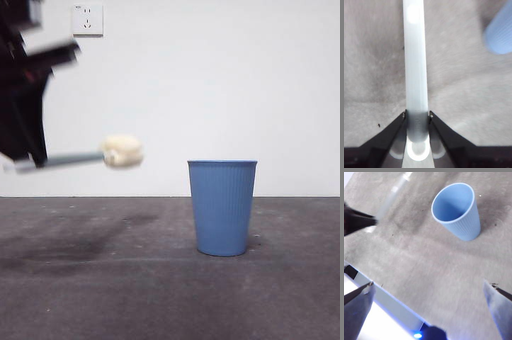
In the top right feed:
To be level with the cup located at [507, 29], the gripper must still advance 108 millimeters.
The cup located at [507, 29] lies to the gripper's right.
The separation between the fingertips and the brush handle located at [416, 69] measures 40 millimeters.
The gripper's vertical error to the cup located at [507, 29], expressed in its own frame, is 65 millimeters up.
